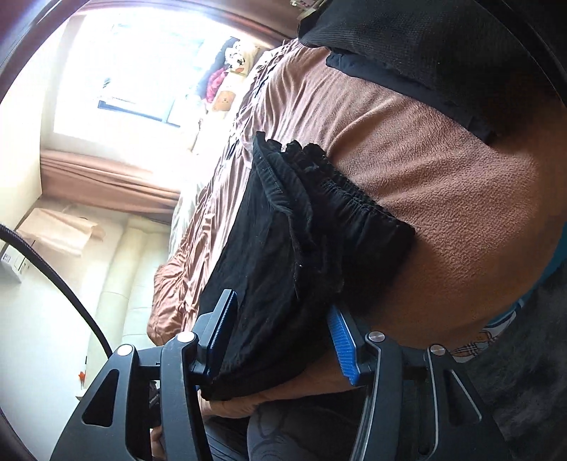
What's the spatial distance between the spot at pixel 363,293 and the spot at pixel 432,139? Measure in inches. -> 4.5 in
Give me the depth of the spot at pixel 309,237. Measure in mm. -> 117 mm
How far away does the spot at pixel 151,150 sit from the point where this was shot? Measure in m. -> 1.522 m
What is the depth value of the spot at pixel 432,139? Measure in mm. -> 115 mm
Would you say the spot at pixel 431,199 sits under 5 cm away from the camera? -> no
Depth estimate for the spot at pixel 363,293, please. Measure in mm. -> 129 mm
